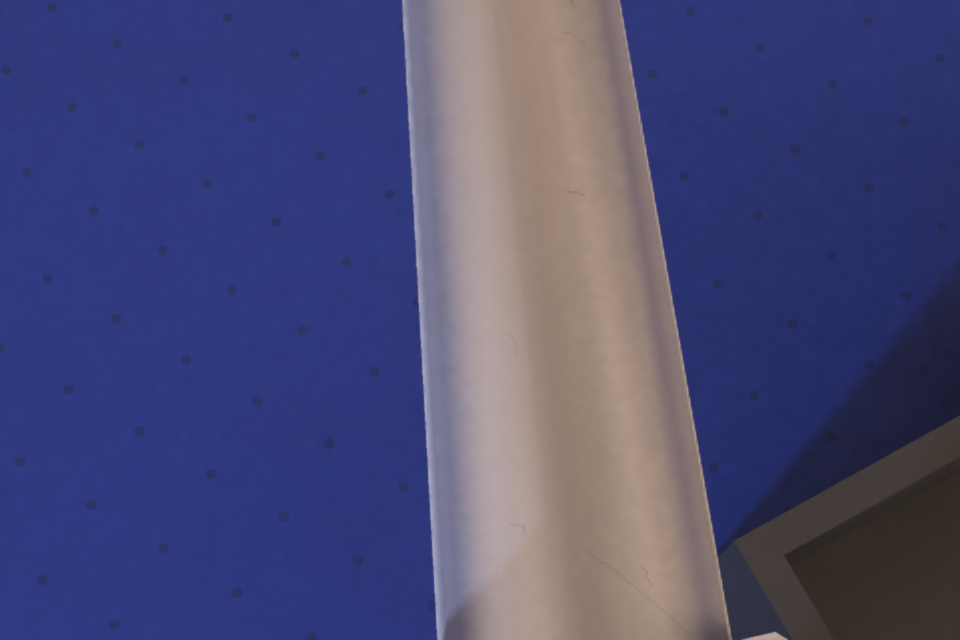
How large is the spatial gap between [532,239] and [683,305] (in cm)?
53.5

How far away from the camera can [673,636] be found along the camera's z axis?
23.0cm

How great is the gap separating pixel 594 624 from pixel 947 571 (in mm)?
573

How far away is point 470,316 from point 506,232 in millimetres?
17

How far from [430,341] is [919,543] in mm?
542

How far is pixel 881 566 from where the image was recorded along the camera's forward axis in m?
0.76

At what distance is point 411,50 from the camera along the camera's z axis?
0.32m

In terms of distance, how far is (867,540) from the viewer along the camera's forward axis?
76.2 centimetres

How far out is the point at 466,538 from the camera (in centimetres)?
24.6

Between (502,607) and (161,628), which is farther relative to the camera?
(161,628)

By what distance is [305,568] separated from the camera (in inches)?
30.06

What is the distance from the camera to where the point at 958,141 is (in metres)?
0.82

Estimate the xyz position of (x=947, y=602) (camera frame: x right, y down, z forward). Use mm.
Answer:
(219, 133, 754)

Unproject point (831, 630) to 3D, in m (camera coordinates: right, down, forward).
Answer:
(0.164, 0.145, 0.751)

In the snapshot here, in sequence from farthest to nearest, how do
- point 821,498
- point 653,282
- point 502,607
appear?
point 821,498
point 653,282
point 502,607

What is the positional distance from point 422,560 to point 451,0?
48.5cm

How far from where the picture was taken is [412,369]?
790 millimetres

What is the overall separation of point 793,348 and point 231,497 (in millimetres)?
284

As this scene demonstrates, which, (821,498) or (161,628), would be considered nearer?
(821,498)

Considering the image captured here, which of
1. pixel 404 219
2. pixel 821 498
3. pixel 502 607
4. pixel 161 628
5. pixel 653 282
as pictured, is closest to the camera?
pixel 502 607

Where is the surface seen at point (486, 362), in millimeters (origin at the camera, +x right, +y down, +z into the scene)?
(1, 7, 260)

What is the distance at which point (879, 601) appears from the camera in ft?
2.48
